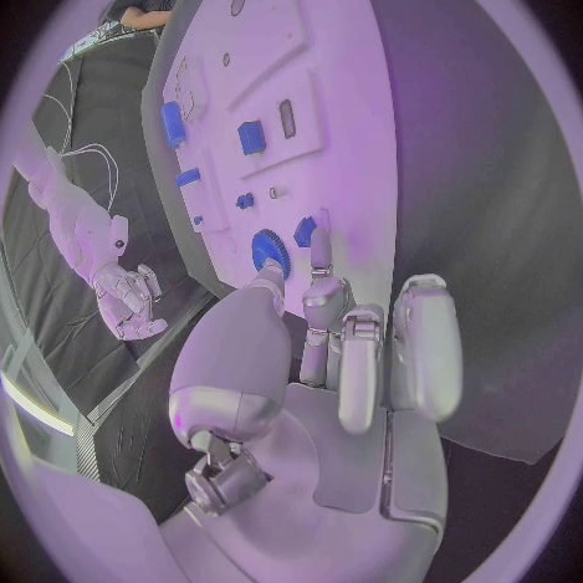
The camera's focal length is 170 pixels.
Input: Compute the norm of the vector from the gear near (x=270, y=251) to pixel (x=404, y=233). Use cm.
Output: The 3D distance between the gear near (x=270, y=251) and pixel (x=404, y=233) comes to 13.8 centimeters.
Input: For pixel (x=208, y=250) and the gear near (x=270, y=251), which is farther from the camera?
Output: Of the pair pixel (x=208, y=250) and the gear near (x=270, y=251), the one farther out is pixel (x=208, y=250).
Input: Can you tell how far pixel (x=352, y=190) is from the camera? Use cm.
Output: The range from the camera to pixel (x=352, y=190) is 11.8 centimeters.
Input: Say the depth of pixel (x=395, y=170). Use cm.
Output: The distance from the camera to pixel (x=395, y=170) is 9.2 centimeters.
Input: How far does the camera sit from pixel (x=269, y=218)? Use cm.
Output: From the viewpoint of this photo, pixel (x=269, y=218) is 18.8 centimeters away.
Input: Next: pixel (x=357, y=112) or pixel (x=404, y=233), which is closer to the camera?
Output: Of pixel (x=357, y=112) and pixel (x=404, y=233), the one in front from the camera's view is pixel (x=357, y=112).
